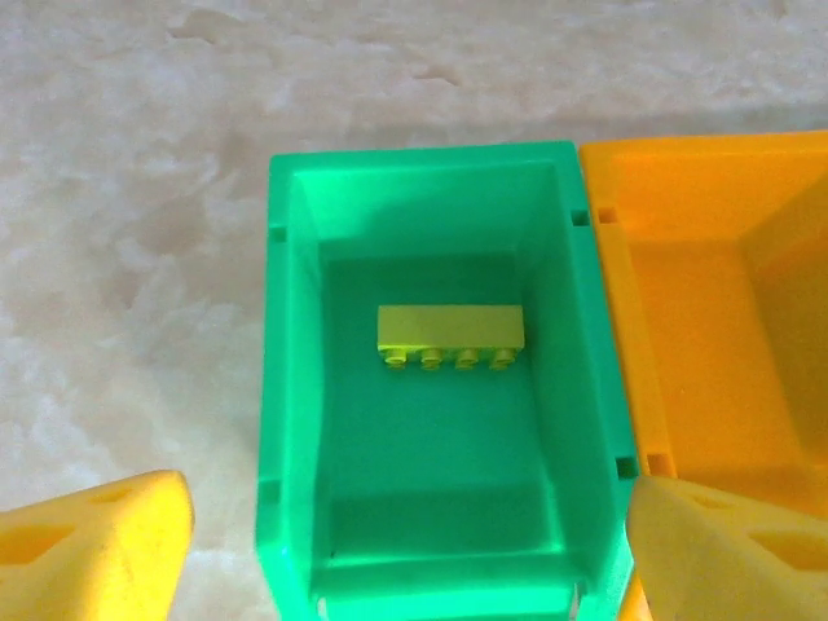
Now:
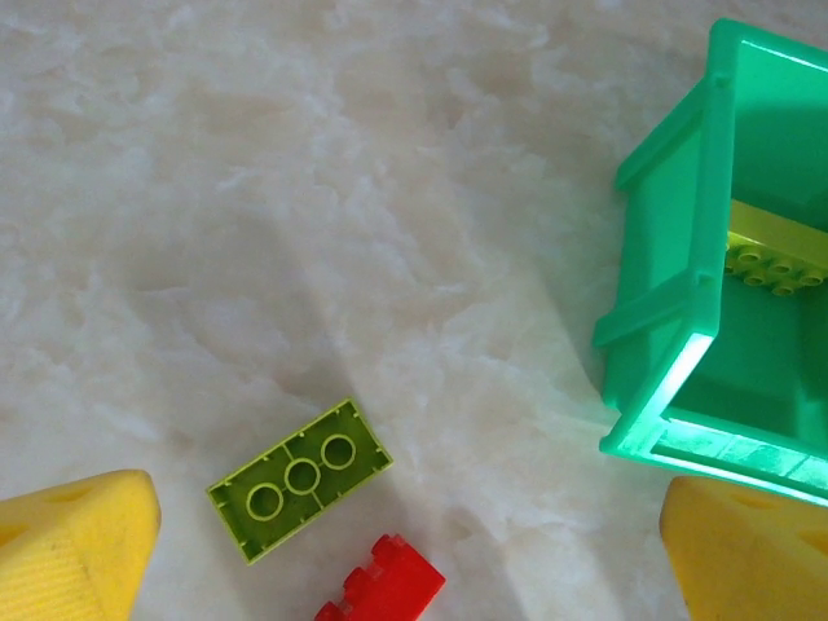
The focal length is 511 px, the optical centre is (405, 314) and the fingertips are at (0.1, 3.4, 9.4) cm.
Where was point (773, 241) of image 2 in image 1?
[448, 337]
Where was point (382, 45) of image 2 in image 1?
[46, 243]
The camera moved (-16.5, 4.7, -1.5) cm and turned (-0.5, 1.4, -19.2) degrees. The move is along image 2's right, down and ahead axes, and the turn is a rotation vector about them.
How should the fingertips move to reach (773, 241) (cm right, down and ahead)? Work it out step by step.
In image 1: (448, 337)
Lens distortion: small
With the camera's turn undone = (448, 337) rotated by (0.5, -1.4, 19.2) degrees = (426, 343)
Shift in x = 426 - 773 = -347 px
Pixels from centre = 426 - 405 = 21 px
Depth = (focal length * move right - pixels from centre * move ahead) / shift = (511 * (-16.5) - 21 * (-1.5)) / (-347) = (-8431.5 - (-31.5)) / (-347) = -8400 / (-347) = 24.2 cm
Right of the camera: about 17.7 cm
Down from the camera: about -3.5 cm
From the fingertips = (right, down, depth) - fingertips = (17.7, -3.5, 24.2) - (0.1, 3.4, 9.4) = (17.6, -6.9, 14.8) cm
Between the fingers? no
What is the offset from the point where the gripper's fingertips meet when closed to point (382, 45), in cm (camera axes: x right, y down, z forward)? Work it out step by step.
In image 1: (46, 243)
Lens distortion: small
With the camera's turn undone = (46, 243) rotated by (0.5, -1.4, 19.2) degrees = (72, 119)
Shift in x = 72 - 382 = -310 px
Pixels from centre = 72 - 405 = -333 px
Depth = (focal length * move right - pixels from centre * move ahead) / shift = (511 * (-16.5) - (-333) * (-1.5)) / (-310) = (-8431.5 - 499.5) / (-310) = -8931 / (-310) = 28.8 cm
Right of the camera = (x - centre x) * depth / focal length = (382 - 405) * 28.8 / 511 = -1.3 cm
Down from the camera = (y - centre y) * depth / focal length = (45 - 314) * 28.8 / 511 = -15.2 cm
From the fingertips = (right, down, depth) - fingertips = (-1.3, -15.2, 28.8) - (0.1, 3.4, 9.4) = (-1.4, -18.6, 19.4) cm
Between the fingers? no
